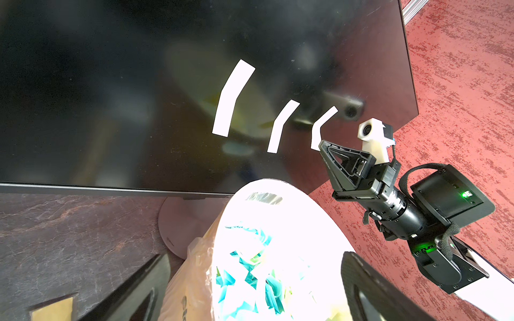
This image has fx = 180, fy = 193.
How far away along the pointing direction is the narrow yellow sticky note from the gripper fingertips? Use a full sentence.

Counting only the direction the gripper points, the narrow yellow sticky note is ahead of the jaw tips by 7.9 cm.

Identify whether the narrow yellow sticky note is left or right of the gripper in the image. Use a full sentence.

Relative to my fingers, the narrow yellow sticky note is on my left.

